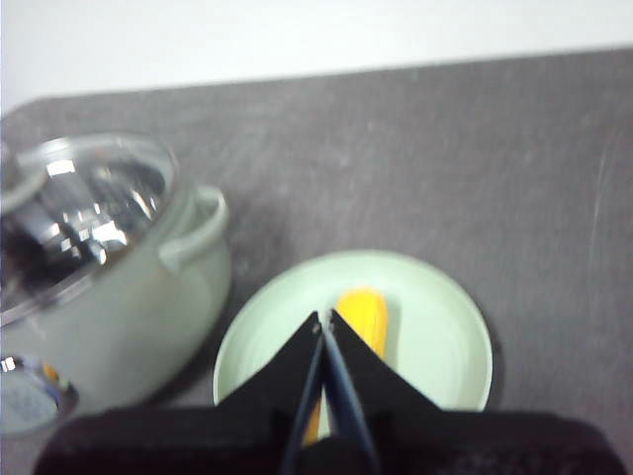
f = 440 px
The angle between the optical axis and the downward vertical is 49°.
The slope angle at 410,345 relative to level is 2°.
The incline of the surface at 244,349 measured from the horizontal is 46°.
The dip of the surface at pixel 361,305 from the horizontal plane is 2°.
